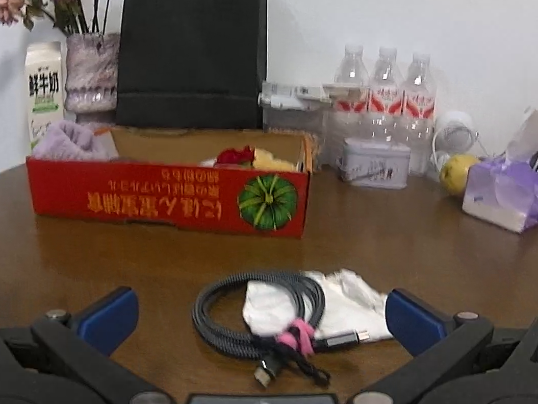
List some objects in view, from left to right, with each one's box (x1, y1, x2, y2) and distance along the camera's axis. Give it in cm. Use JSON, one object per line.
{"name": "white milk carton", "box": [25, 41, 65, 149], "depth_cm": 58.7}
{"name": "red cardboard box", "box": [27, 128, 314, 237], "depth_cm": 37.1}
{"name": "purple cloth", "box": [32, 120, 113, 161], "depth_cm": 37.8}
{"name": "flower vase", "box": [65, 34, 120, 125], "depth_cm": 60.4}
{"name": "coiled black cable", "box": [192, 271, 325, 360], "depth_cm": 21.3}
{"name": "white crumpled tissue", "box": [243, 269, 392, 342], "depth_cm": 24.6}
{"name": "clear plastic bottle", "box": [327, 44, 369, 168], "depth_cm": 62.6}
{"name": "clear plastic bottle", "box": [361, 47, 403, 142], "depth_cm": 61.3}
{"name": "clear plastic bottle", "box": [396, 54, 437, 176], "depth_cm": 61.8}
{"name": "yellow fruit", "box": [439, 154, 479, 197], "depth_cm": 51.0}

